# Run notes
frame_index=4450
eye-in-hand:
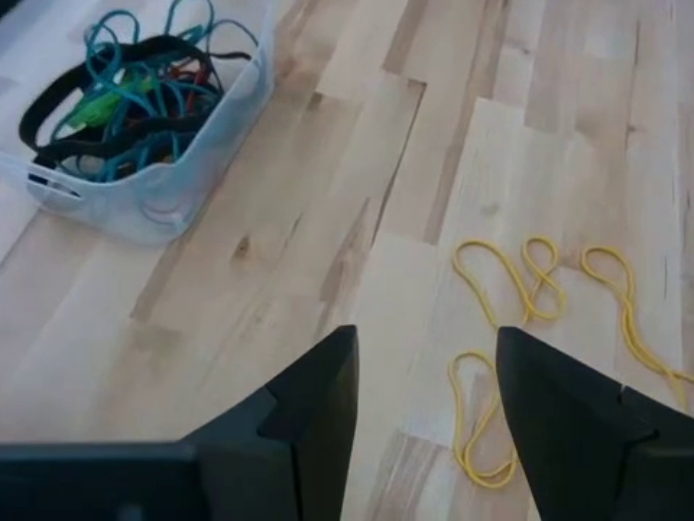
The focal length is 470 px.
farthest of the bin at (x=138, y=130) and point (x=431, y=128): Point (x=431, y=128).
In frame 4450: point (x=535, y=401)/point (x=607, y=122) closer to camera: Point (x=535, y=401).
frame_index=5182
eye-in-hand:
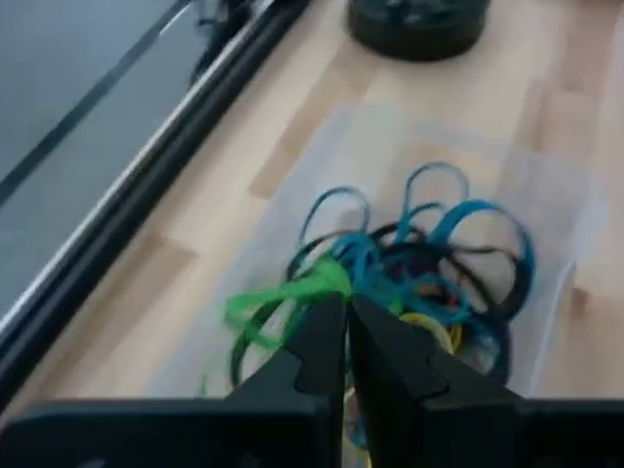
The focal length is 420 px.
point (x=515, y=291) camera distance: 9.1 inches.
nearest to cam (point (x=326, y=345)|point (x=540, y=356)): Point (x=326, y=345).
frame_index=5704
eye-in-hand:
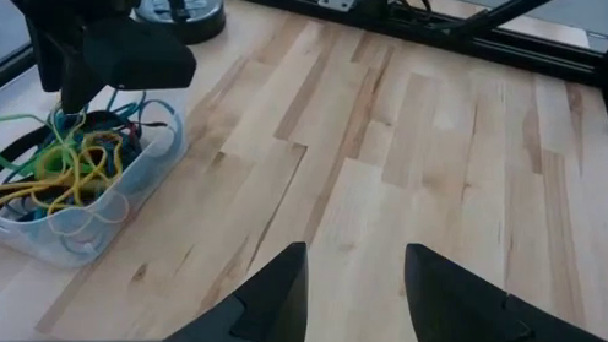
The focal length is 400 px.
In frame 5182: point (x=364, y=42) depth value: 14.6 inches.
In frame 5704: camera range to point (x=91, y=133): 15.0 inches.
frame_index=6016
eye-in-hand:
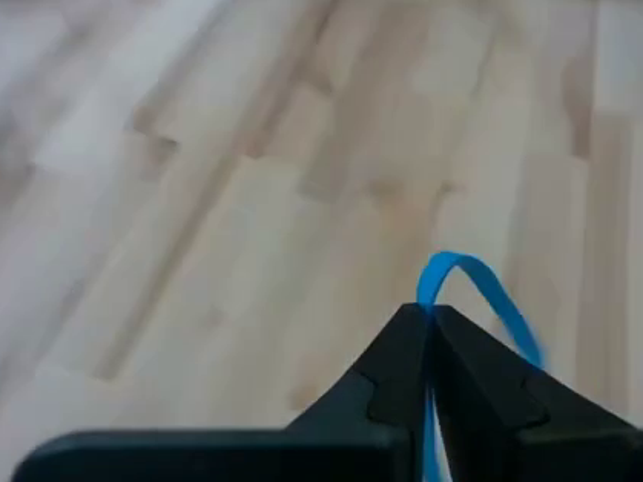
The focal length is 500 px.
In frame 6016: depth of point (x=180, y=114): 14.1 inches.
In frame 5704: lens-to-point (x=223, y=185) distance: 15.9 inches.
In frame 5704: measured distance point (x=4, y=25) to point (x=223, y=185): 92.2 inches.
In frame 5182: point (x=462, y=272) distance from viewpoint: 9.0 inches.
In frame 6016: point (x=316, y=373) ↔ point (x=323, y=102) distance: 7.6 inches.
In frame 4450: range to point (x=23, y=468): 1.5 inches.
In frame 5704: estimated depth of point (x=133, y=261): 13.5 inches.
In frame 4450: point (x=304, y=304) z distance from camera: 12.1 inches.
